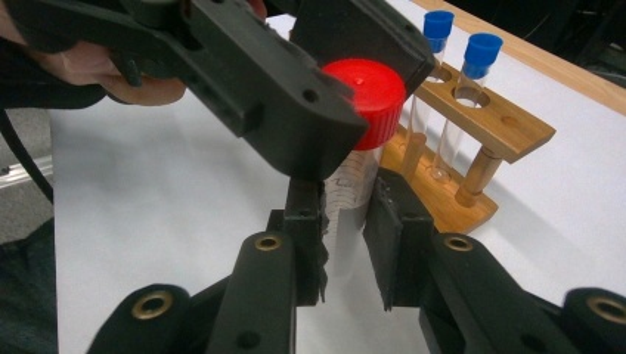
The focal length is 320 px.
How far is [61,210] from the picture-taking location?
0.24 metres

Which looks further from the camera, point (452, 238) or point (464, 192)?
point (464, 192)

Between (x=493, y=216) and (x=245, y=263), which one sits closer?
(x=245, y=263)

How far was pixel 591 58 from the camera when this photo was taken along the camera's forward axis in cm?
148.1

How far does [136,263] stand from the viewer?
0.21m

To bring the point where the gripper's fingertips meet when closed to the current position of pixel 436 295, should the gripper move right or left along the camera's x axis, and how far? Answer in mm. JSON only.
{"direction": "right", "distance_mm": 19}

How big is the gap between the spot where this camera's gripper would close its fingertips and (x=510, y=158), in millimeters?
110

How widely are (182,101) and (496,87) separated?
33.8cm

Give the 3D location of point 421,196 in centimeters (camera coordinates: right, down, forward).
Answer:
(7.9, 1.4, 23.0)

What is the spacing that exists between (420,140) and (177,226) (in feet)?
0.57

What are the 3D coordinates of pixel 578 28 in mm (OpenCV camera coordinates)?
(1088, -609, 1301)

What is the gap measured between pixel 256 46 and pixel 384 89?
0.03 m

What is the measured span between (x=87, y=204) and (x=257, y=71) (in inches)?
9.44

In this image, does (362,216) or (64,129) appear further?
(64,129)

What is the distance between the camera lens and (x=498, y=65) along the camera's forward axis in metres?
0.38

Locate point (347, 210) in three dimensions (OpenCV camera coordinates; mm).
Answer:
(10, 9, 88)

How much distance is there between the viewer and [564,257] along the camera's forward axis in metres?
0.22

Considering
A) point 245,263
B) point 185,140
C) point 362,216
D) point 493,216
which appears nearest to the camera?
point 245,263

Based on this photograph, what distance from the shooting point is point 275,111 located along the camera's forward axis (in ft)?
0.23

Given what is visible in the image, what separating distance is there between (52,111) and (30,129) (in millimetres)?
1289

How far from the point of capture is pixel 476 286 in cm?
5.7

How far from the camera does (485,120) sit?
178 millimetres

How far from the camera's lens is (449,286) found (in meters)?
0.06

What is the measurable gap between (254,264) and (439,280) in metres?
0.04

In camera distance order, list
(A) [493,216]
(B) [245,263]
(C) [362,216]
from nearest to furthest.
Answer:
(B) [245,263]
(C) [362,216]
(A) [493,216]

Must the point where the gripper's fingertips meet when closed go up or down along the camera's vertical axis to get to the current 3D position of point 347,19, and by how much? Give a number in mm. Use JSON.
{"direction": "up", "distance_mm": 54}

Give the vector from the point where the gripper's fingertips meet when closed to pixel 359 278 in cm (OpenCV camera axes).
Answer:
(2.2, 5.6, 9.3)
